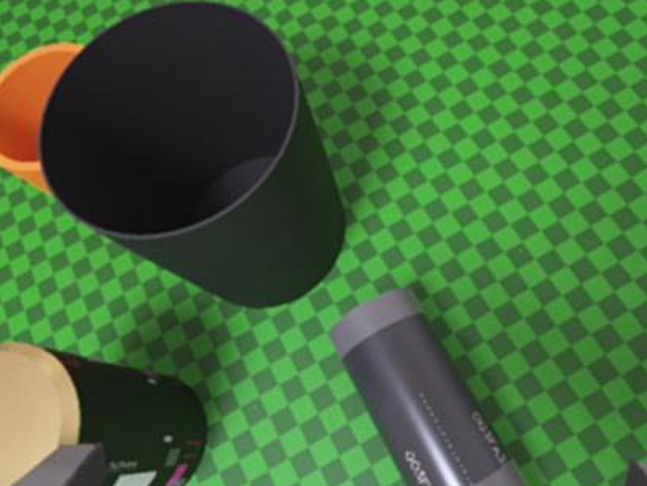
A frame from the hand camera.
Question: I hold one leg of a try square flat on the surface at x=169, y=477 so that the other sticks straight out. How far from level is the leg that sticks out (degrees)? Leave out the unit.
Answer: 0

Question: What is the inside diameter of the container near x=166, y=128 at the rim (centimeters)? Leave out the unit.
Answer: 10.3

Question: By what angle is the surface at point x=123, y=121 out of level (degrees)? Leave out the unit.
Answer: 89

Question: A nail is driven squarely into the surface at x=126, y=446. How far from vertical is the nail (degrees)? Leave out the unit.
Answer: 90

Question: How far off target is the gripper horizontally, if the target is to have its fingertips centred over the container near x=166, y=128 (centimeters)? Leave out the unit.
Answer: 15.0

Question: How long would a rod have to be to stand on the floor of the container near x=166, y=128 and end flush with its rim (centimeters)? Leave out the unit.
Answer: 13.0

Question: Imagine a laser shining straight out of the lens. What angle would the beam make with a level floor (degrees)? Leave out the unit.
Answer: 68

